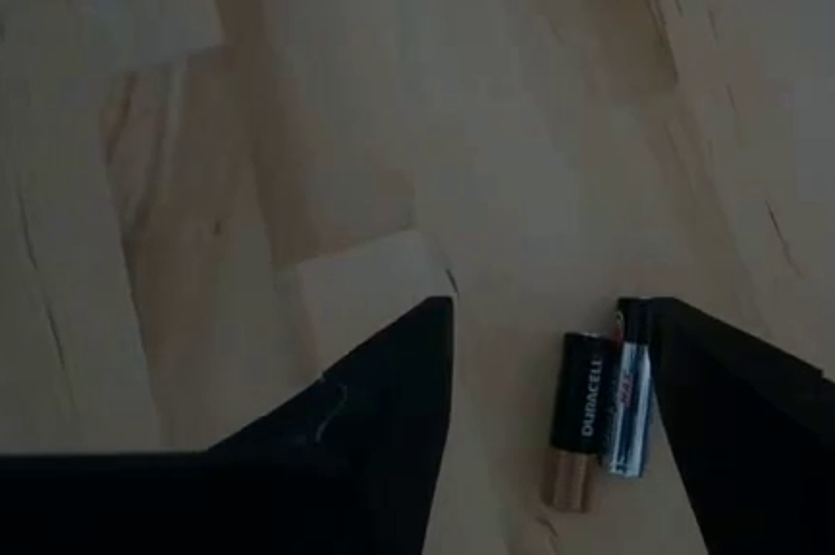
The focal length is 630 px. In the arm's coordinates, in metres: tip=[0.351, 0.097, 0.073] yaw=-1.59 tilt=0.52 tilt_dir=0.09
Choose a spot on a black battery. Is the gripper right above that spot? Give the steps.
Black battery: pixel (575, 417)
Spot straight below the gripper: (543, 317)
Error right in the image: about 0.009 m
Error up in the image: about -0.027 m
Image right, in the arm's axes = (cos(yaw), sin(yaw)) = (cos(-1.59), sin(-1.59)) = (-0.019, -1.000)
Image up, in the arm's axes = (-sin(yaw), cos(yaw)) = (1.000, -0.019)
Move = error right * image right + error up * image up = 0.009 * (-0.019, -1.000) + (-0.027) * (1.000, -0.019) = (-0.027, -0.008) m
Goal = tip + move = (0.351, 0.097) + (-0.027, -0.008) = (0.324, 0.089) m
Length of the move = sqrt((-0.027)^2 + (-0.008)^2) = 0.028 m
Lined up (within 0.02 m)? 0.028 >= 0.02, so no
